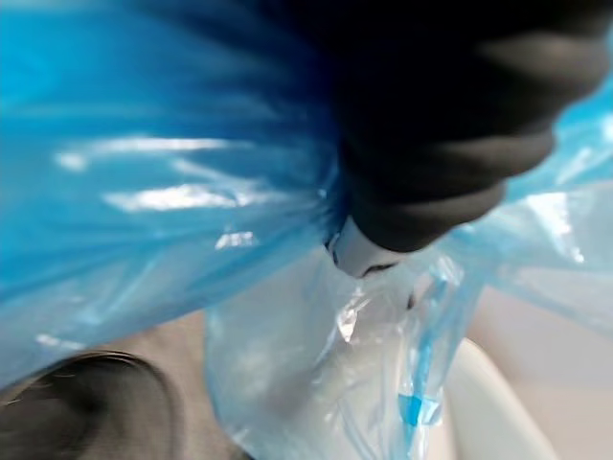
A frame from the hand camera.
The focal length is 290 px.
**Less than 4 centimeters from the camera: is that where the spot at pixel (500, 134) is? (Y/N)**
N

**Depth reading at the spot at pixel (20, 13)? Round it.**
about 8 centimeters

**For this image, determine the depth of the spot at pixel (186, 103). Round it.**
about 10 centimeters

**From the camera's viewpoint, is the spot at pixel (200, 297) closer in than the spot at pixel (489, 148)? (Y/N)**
N

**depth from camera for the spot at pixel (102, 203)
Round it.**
about 10 centimeters

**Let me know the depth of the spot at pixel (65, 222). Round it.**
about 10 centimeters

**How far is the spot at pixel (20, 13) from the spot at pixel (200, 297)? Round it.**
about 11 centimeters

